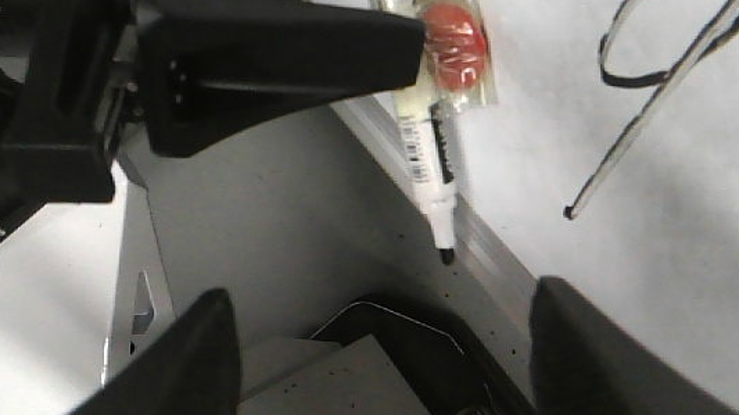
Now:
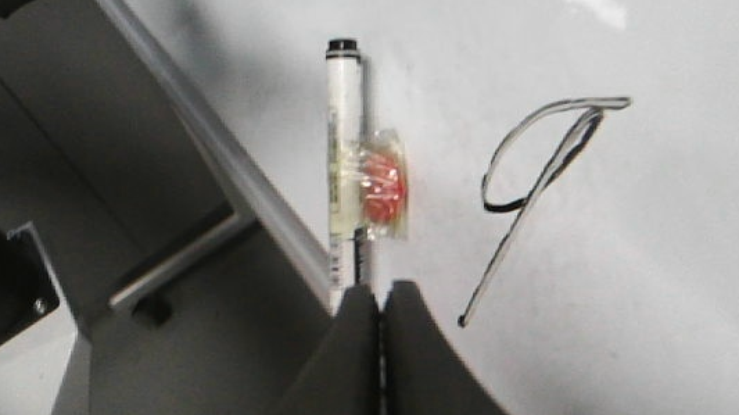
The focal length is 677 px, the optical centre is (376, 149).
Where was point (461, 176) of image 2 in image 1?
[567, 35]
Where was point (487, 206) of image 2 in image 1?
[607, 77]
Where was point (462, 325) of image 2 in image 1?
[569, 217]
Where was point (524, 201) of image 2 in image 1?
[666, 76]
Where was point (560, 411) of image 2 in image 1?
[702, 325]
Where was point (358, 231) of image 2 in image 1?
[433, 107]
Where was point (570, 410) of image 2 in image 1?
[716, 326]
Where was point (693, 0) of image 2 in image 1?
out of view
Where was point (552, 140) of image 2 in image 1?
out of view
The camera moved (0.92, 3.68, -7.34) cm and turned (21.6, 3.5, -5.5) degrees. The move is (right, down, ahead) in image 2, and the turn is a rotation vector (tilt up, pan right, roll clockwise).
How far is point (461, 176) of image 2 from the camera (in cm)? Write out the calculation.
Same point in image 1: (567, 35)
Lens distortion: small
Corrected for the turn = (567, 35) rotated by (-21.6, -3.5, 5.5) degrees = (522, 310)
Shift in y = 310 − 176 = 134 px
Pixels from centre = 310 − 149 = 161 px
Depth = (focal length × move down − pixels from centre × move ahead) / shift = (677 × 3.68 − 161 × (-7.34)) / 134 = (2491.36 − (-1181.74)) / 134 = 3673.1 / 134 = 27.4 cm
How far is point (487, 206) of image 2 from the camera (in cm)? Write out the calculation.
Same point in image 1: (607, 77)
Lens distortion: small
Corrected for the turn = (607, 77) rotated by (-21.6, -3.5, 5.5) degrees = (562, 357)
Shift in y = 357 − 206 = 151 px
Pixels from centre = 357 − 149 = 208 px
Depth = (focal length × move down − pixels from centre × move ahead) / shift = (677 × 3.68 − 208 × (-7.34)) / 151 = (2491.36 − (-1526.72)) / 151 = 4018.08 / 151 = 26.6 cm
